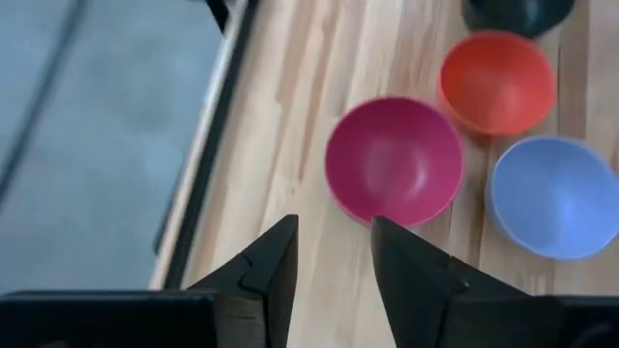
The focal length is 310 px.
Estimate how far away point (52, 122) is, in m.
1.55
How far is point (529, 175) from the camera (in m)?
0.42
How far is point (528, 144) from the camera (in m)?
0.40
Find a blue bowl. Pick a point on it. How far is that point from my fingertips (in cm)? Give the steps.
Where the fingertips would meet: at (340, 231), depth ≈ 11.0 cm
Blue bowl: at (553, 184), depth ≈ 42.2 cm
Ahead = object depth − fingertip depth = 42.2 − 11.0 = 31.2 cm
Right of the fingertips ≈ 31.9 cm
Down from the fingertips ≈ -0.9 cm
Distance = √(ahead² + right² + down²) = √(31.2² + 31.9² + (-0.9)²) = 44.6 cm
